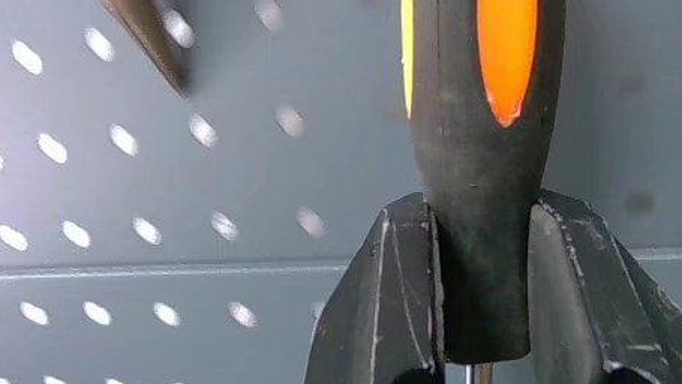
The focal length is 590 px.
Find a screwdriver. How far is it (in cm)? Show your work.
Position in the image: (477, 51)
Opposite edges: (415, 148), (547, 148)
Span in the image = 547 - 415 = 132 px
Actual span ≈ 1.9 cm
Depth = focal length * actual span / span in the image = 590 * 1.9 / 132 = 8.5 cm
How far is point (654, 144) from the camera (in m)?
0.12
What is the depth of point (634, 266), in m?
0.07
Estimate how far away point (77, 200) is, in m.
0.15
